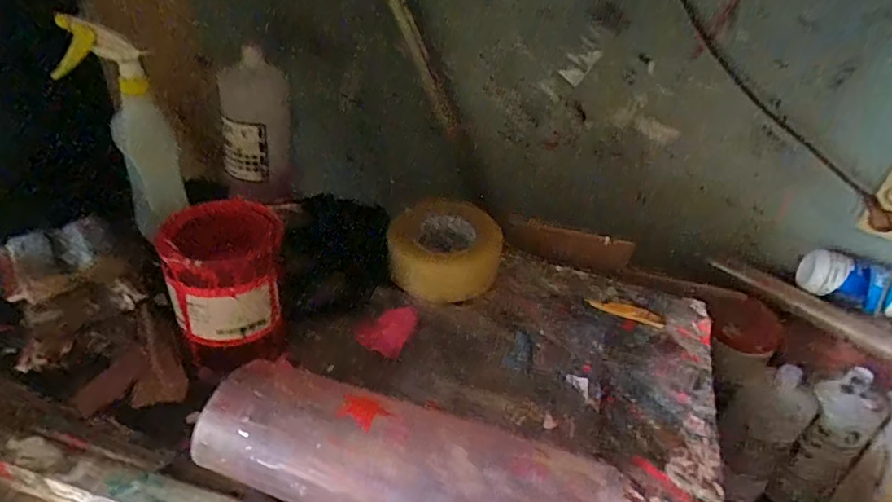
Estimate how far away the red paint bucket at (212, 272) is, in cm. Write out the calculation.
Edge pixels: (221, 199), (221, 347)
True span ≈ 14.1 cm
Span in pixels = 347 - 199 = 148 px
Focal length ≈ 550 px
Distance from the camera = focal length × true span / span in pixels = 550 × 14.1 / 148 = 52.4 cm
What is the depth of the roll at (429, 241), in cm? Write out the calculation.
Edge pixels: (387, 249), (503, 249)
True span ≈ 14.5 cm
Span in pixels = 503 - 387 = 116 px
Distance from the camera = focal length × true span / span in pixels = 550 × 14.5 / 116 = 68.8 cm
